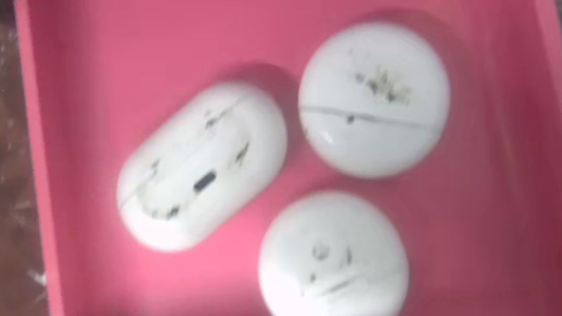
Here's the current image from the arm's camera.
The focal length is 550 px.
<question>The oval case at pixel (200, 165) — how long is it?
(A) 65 mm (B) 42 mm</question>
<answer>A</answer>
<question>For my lab report, what is the width of the oval case at pixel (200, 165)?
(A) 18 mm (B) 9 mm (C) 80 mm (D) 38 mm</question>
<answer>D</answer>
<question>Report the depth value at the oval case at pixel (200, 165).
(A) 106 mm (B) 187 mm</question>
<answer>B</answer>
